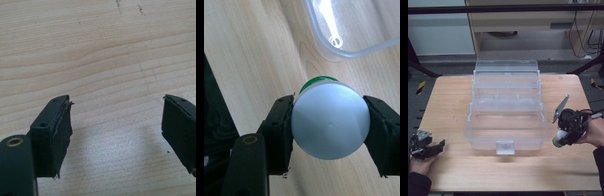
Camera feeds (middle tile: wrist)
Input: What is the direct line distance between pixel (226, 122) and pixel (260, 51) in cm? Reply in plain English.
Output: Straight-line distance, pixel (226, 122) to pixel (260, 51): 18.8 cm.
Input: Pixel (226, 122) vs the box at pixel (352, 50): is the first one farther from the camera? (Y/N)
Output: Y
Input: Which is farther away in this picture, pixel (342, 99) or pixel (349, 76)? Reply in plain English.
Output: Ranking pixel (342, 99) and pixel (349, 76) by depth, the farther comes out as pixel (349, 76).
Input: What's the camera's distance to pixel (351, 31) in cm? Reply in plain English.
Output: Relative to the camera, pixel (351, 31) sits at a depth of 24.6 cm.
